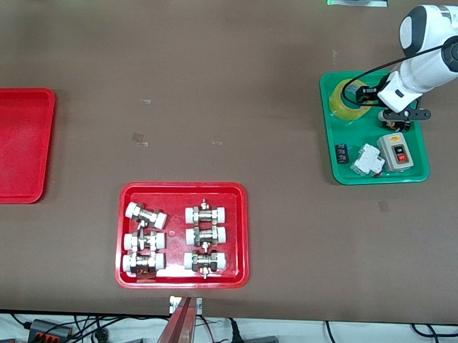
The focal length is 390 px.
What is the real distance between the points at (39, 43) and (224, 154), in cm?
67.3
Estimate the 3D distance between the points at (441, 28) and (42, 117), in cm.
100.8
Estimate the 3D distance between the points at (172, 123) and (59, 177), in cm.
35.1
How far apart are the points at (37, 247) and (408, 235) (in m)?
0.977
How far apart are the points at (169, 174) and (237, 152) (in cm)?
20.2
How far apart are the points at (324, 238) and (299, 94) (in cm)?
41.5
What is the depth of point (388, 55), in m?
1.191
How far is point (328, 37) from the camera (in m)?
1.214
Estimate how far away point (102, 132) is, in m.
1.117
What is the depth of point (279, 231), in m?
1.030
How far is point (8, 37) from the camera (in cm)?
122.4
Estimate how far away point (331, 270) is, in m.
0.996
